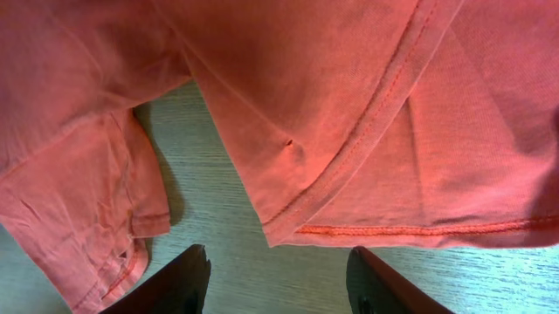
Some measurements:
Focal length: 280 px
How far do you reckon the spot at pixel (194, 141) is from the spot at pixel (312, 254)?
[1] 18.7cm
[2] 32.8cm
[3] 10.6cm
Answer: 3
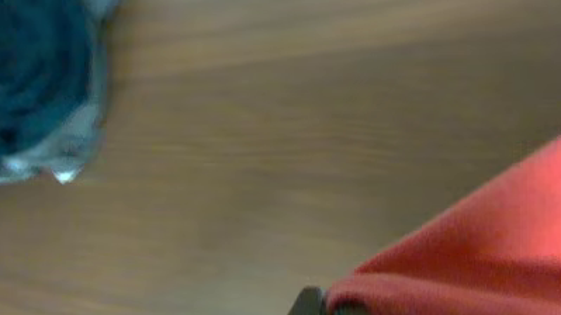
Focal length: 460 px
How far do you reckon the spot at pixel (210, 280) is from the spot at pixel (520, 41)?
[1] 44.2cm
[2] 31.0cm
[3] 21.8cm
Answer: 2
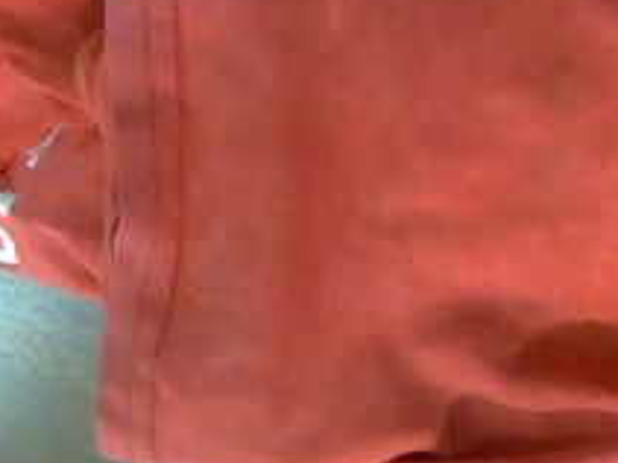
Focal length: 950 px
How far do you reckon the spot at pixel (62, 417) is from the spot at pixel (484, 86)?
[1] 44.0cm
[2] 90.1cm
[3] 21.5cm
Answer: 3
